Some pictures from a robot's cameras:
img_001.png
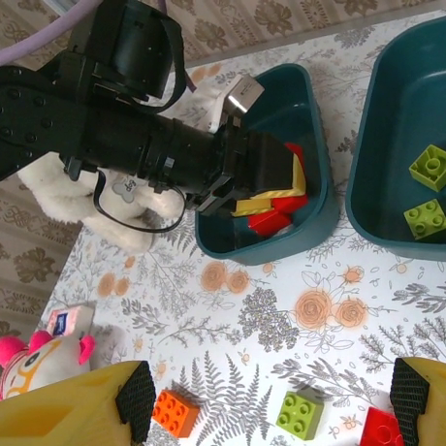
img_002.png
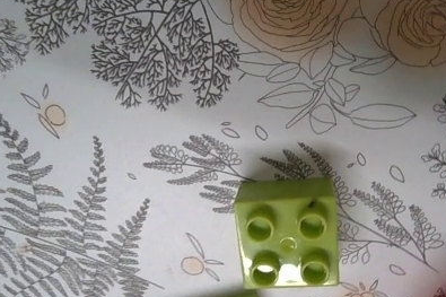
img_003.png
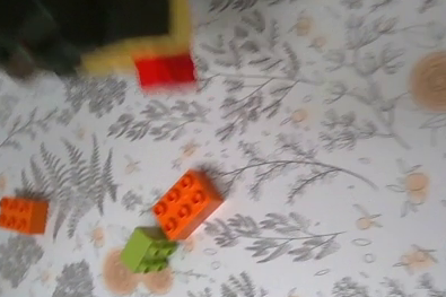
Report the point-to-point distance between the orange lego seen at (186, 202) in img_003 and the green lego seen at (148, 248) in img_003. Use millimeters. roughly 45mm
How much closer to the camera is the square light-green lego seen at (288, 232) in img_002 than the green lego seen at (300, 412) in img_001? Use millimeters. 196mm
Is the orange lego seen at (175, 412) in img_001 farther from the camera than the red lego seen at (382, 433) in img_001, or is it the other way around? the orange lego
